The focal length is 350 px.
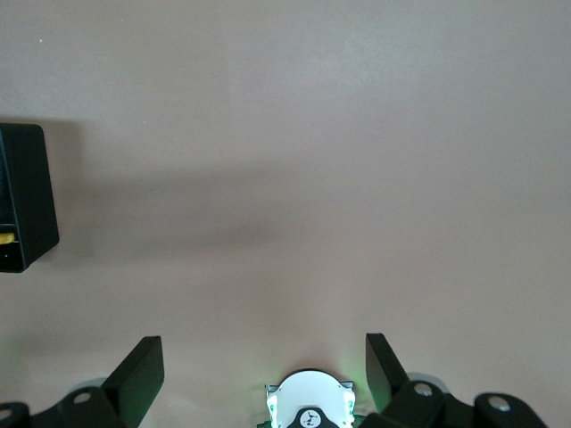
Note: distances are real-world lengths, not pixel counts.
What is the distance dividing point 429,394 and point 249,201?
53.6 centimetres

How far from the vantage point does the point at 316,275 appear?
2.162 feet

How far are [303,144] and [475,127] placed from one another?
28.7 cm

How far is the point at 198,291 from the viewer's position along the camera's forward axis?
67.7 centimetres

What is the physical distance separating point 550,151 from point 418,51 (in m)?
0.284

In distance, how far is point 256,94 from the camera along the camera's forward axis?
565mm

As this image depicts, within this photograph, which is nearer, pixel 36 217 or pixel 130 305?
pixel 36 217

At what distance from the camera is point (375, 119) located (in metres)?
0.570

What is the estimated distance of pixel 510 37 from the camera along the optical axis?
0.528m

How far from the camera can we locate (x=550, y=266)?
0.638 m

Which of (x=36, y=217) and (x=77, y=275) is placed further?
(x=77, y=275)

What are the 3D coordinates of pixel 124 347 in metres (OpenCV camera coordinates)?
(-0.344, 0.278, 0.723)

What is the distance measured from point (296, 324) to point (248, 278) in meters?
0.137

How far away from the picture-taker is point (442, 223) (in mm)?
620

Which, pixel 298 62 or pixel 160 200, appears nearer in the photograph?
pixel 298 62

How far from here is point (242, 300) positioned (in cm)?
68.0

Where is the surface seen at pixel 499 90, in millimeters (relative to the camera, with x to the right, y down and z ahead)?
(341, -202, 552)
